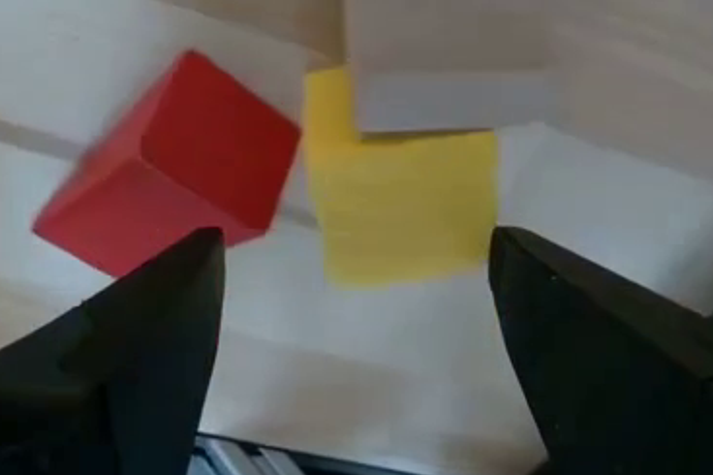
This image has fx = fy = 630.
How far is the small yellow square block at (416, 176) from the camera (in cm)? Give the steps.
True size: about 3.1 cm
Opposite edges: (309, 176), (496, 176)
Size in pixels = 496 - 309 = 187 px
Distance = focal length * true size / size in pixels = 630 * 3.1 / 187 = 10.4 cm
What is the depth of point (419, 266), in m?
0.112
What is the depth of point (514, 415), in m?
0.209
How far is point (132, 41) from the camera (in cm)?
12.4
